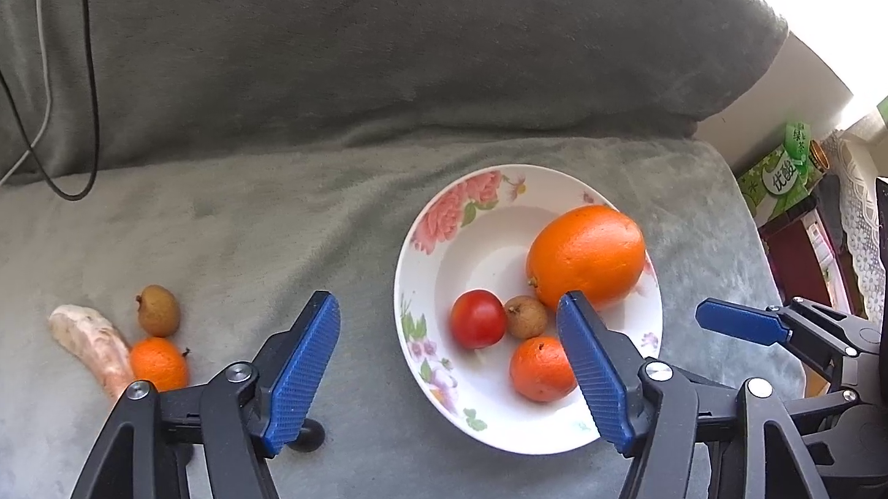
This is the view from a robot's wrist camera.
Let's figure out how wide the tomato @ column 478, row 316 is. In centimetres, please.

That'd be about 3 centimetres.

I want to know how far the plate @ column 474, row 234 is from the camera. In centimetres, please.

The depth is 23 centimetres.

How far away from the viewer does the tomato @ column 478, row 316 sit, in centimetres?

It's 19 centimetres away.

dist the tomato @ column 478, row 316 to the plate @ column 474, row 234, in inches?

Somewhere around 2 inches.

